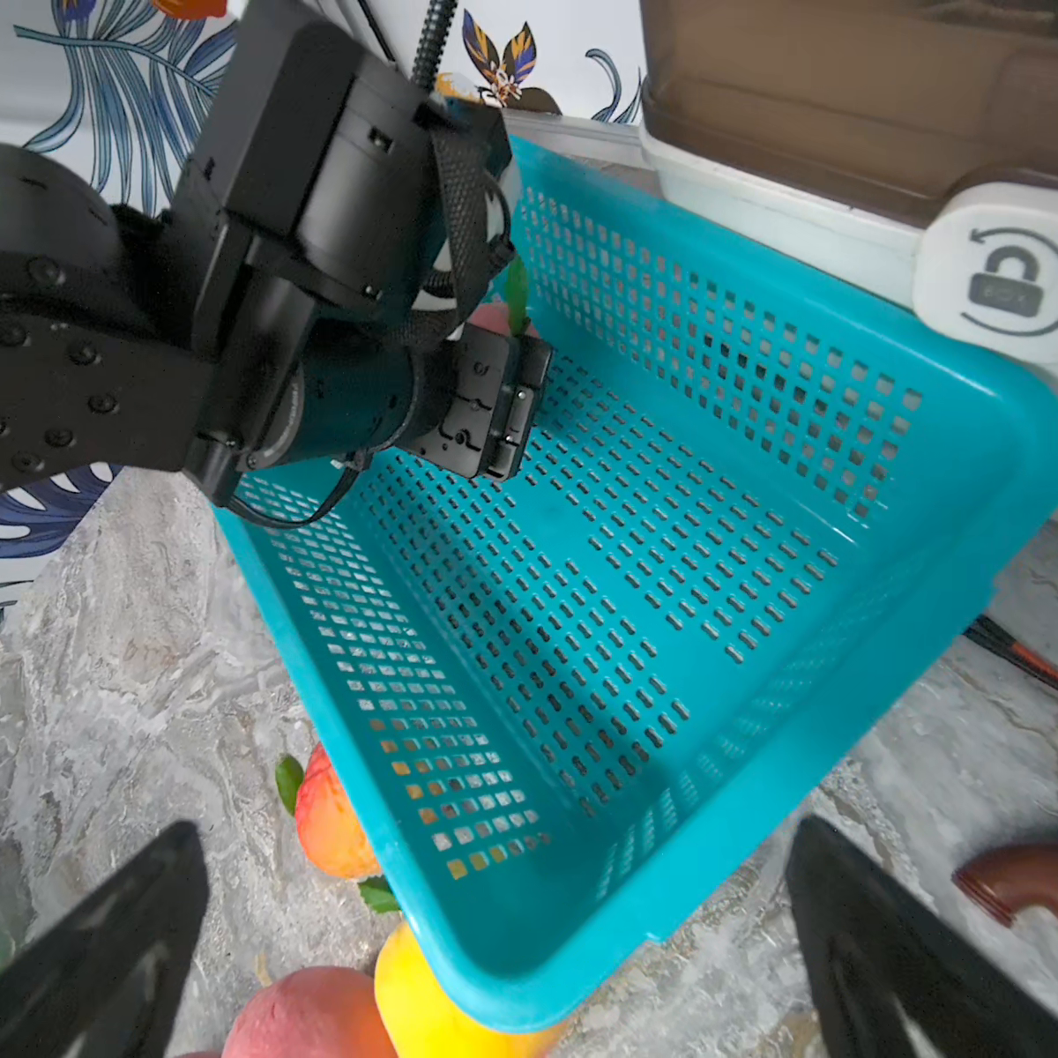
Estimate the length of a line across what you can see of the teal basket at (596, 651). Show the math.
Actual size ≈ 26.4 cm
Edge pixels: (373, 847), (828, 276)
Apparent size = √((828 − 373)² + (847 − 276)²) = 730 px
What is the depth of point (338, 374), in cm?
21.7
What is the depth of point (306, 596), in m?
0.30
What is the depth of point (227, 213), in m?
0.18
